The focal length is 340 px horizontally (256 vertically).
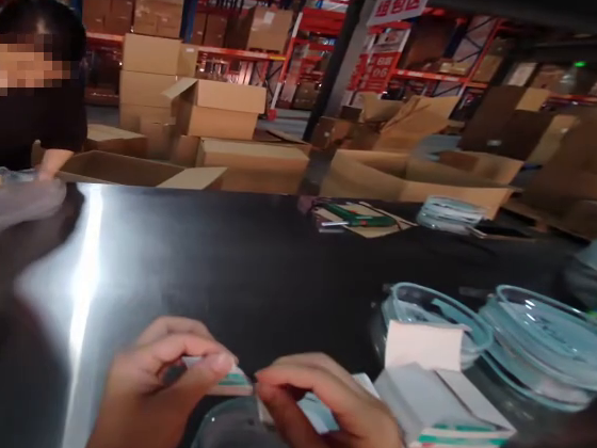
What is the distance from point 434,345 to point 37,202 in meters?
0.762

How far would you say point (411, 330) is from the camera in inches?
21.80

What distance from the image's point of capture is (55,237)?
693mm

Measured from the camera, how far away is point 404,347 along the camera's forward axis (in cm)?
55.2

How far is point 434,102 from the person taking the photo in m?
4.254

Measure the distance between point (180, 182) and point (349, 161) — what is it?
922 mm

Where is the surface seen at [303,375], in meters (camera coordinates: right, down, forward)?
(-0.001, 0.127, 0.254)

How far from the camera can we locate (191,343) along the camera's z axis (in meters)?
0.245

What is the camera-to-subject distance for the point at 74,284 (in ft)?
9.313

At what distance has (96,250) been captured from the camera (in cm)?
314.0

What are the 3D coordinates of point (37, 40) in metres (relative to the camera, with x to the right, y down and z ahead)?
(-0.497, -0.478, 0.483)

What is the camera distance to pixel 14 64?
49.1 cm

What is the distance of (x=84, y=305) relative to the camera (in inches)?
110.90

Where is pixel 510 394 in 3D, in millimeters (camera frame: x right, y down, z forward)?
(288, 323, 691)
